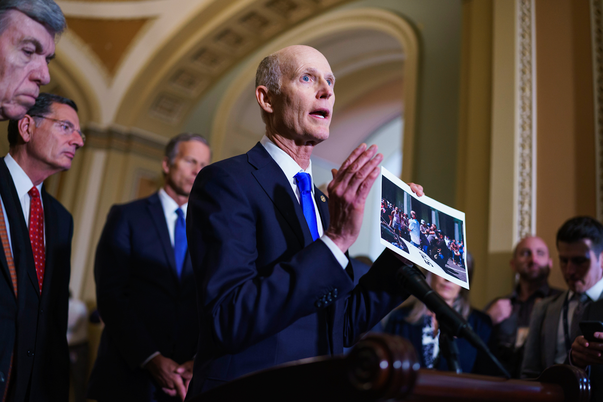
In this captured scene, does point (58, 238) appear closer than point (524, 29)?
Yes

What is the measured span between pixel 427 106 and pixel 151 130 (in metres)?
5.85

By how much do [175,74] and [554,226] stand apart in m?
7.42

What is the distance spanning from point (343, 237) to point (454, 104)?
5.26 meters

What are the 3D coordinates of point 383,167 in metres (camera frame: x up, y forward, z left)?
(0.08, 1.33, -0.21)

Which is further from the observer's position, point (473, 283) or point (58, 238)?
point (473, 283)

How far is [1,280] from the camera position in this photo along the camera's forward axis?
69.4 inches

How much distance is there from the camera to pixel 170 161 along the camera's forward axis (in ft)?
10.0

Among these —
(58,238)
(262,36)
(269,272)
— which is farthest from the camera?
(262,36)

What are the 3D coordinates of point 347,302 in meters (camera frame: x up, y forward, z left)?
(-0.30, 1.57, -0.14)

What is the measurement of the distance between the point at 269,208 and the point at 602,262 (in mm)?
2105

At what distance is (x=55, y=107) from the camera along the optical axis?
2.31 meters

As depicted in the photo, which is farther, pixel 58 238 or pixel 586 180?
pixel 586 180

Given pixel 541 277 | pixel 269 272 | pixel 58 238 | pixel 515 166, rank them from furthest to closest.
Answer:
pixel 515 166
pixel 541 277
pixel 58 238
pixel 269 272

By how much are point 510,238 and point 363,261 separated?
119 cm

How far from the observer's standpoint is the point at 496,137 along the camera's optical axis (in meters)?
4.53

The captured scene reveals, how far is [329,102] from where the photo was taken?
1595mm

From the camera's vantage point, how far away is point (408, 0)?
23.1ft

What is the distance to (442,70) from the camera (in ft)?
20.7

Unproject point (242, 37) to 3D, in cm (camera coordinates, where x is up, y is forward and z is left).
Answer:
(280, 913, 102)

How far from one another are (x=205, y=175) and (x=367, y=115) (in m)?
9.95

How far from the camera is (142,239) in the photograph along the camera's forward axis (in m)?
2.50

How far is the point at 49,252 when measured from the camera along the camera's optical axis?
83.3 inches
